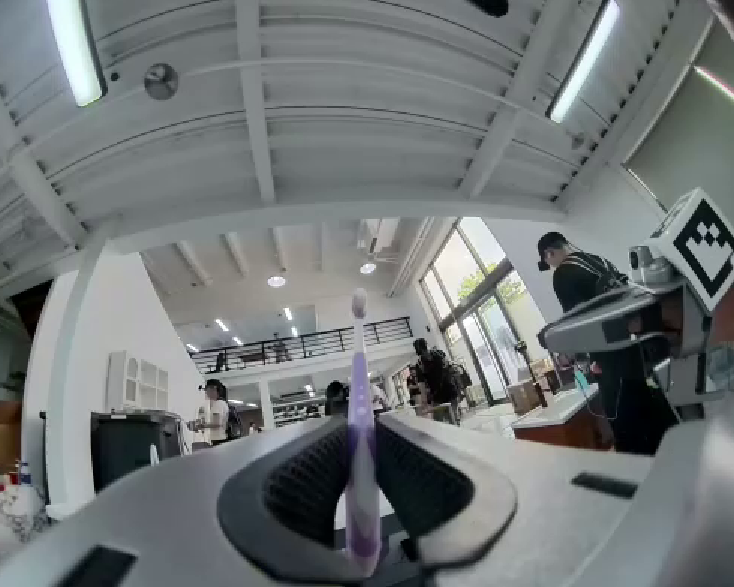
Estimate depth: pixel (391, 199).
I'd say 6.2 ft.
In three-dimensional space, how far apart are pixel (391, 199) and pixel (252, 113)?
I get 4.1 ft.
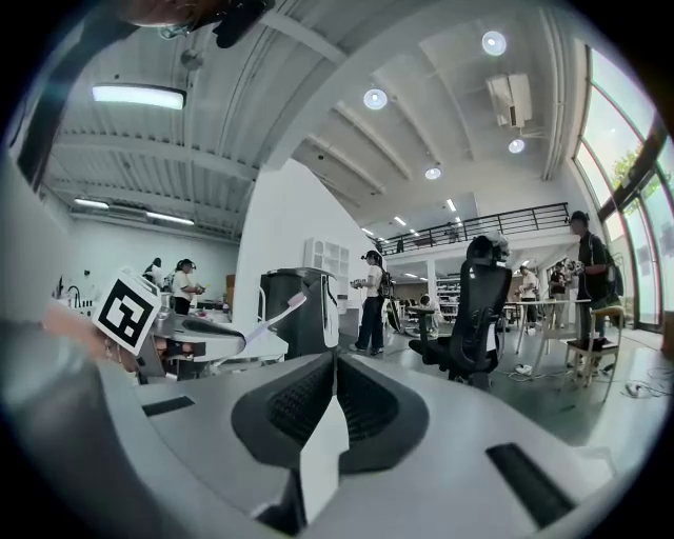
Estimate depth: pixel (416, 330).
I'd say 11.2 ft.
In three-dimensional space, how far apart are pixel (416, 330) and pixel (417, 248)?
I get 12.4 ft.
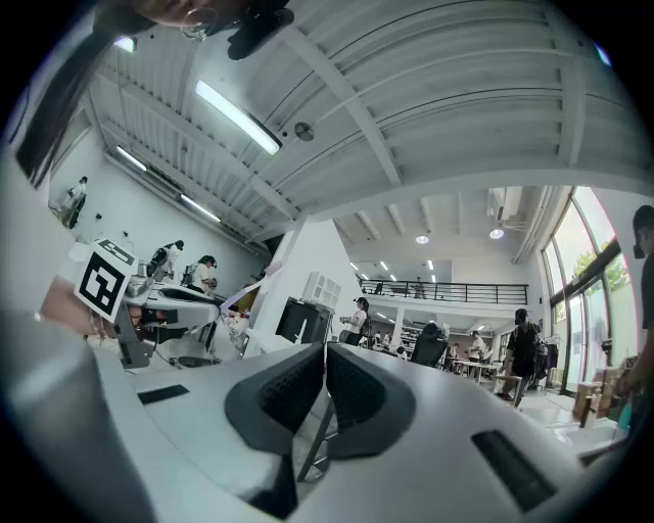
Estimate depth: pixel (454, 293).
I'd say 17.4 ft.
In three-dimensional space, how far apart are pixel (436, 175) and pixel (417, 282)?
I get 20.5 ft.
